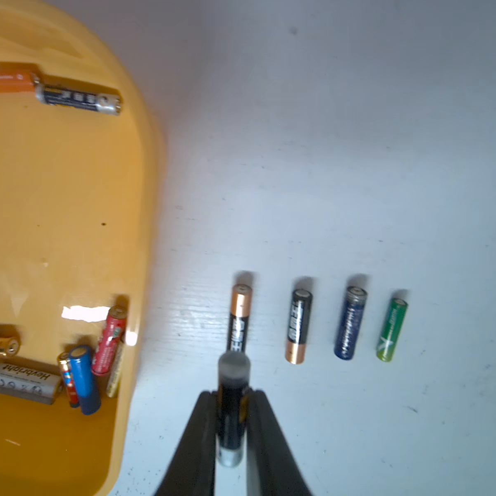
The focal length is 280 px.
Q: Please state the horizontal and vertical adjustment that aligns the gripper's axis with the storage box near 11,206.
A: 13.7 centimetres to the left; 3.1 centimetres up.
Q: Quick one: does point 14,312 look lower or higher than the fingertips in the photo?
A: Higher.
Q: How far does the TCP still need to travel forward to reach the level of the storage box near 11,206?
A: Roughly 10.3 centimetres.
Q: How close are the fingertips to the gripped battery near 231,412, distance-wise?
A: Roughly 0.9 centimetres.
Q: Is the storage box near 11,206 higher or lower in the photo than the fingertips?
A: Higher.
